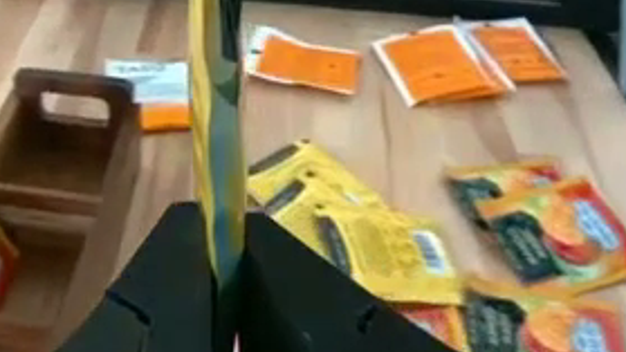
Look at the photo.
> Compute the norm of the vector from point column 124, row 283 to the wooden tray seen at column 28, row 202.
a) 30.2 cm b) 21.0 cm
a)
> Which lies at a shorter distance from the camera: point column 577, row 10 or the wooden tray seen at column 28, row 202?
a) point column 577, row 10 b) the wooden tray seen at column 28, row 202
b)
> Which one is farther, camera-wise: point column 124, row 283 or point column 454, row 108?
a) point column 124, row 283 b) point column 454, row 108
b)
